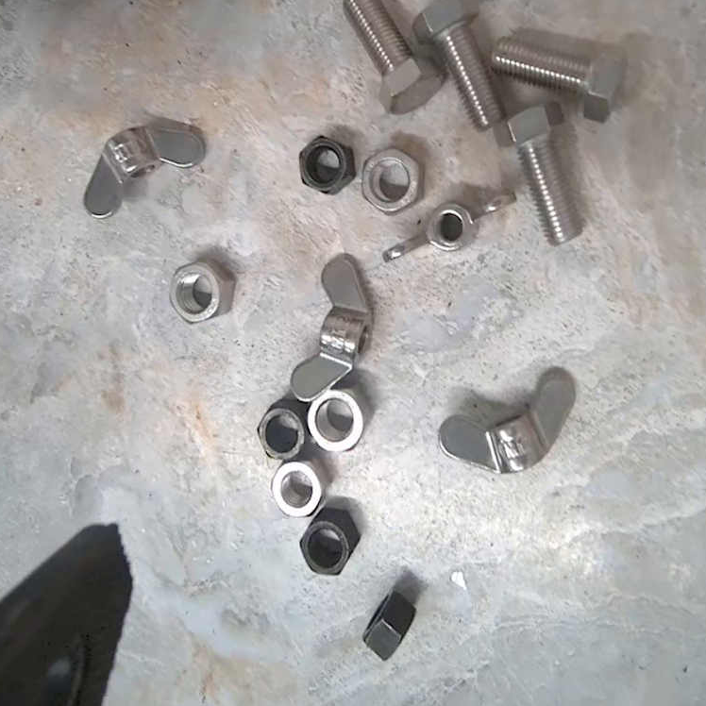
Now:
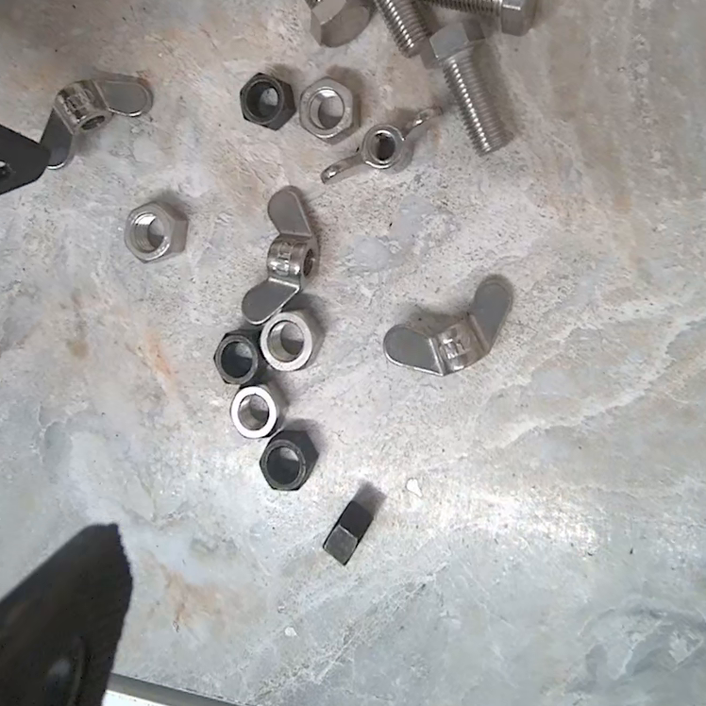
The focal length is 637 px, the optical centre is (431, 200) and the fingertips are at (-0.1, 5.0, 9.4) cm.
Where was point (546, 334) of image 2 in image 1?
[608, 434]
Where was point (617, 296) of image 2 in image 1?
[687, 402]
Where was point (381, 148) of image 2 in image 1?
[447, 228]
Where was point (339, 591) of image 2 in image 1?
[374, 678]
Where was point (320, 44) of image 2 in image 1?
[386, 110]
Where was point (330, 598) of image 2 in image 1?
[365, 685]
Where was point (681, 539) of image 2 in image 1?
out of view
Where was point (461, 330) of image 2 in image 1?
[522, 428]
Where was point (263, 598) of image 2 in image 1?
[295, 678]
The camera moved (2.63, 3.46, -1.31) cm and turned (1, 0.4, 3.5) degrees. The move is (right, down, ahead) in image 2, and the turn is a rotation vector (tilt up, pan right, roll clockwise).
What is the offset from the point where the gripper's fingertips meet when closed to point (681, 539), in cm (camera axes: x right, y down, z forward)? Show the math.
Same point in image 1: out of view, so can't triangulate
Depth by eye: about 25.0 cm
Right of the camera: about 9.9 cm
Down from the camera: about 12.4 cm
Offset = (right, down, depth) - fingertips = (9.9, 12.4, 25.0) - (-0.1, 5.0, 9.4) = (10.0, 7.4, 15.6) cm
Is that point where the fingertips would close? no
